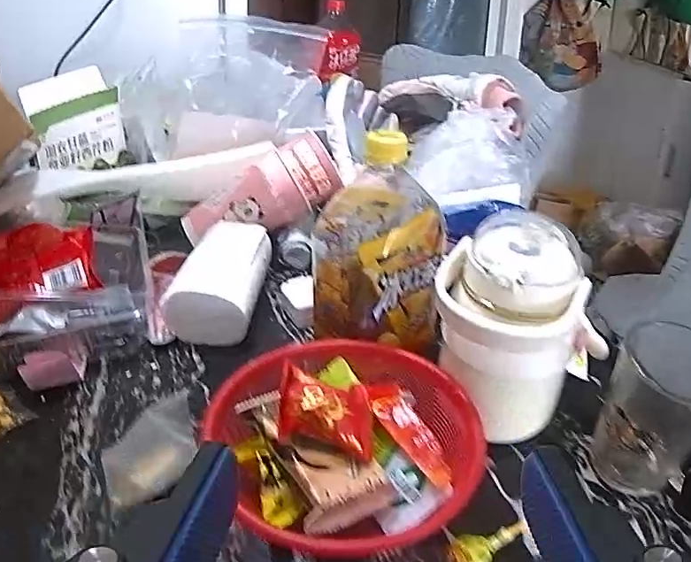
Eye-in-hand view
### Need depth of point [588, 132] from the camera. Use mm.
2170 mm

### Need the farther of point [563, 83] and point [635, 557] from the camera.
Point [563, 83]

### In the actual world, point [208, 431] is how far from point [147, 307] in mm?
184 mm

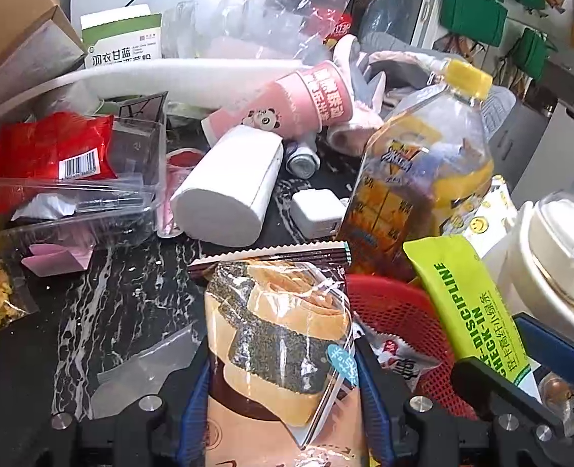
### Need depth of point [162, 186] from the camera. Use mm.
245 mm

### Need the farther of point [318, 398] and point [458, 406] from the camera.
Point [458, 406]

### In the actual world, point [318, 398] is how far from point [168, 67] in mm?
274 mm

